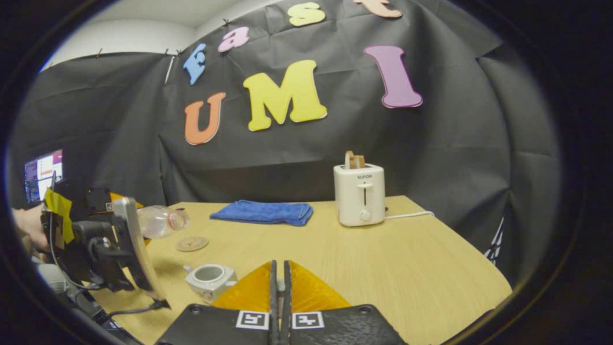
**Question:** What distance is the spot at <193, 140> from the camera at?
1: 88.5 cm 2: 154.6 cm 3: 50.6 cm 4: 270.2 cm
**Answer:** 1: 88.5 cm

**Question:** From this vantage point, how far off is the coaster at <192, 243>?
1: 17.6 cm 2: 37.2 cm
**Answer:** 2: 37.2 cm

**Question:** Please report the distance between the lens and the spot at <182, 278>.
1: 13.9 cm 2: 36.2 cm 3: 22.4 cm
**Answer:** 3: 22.4 cm

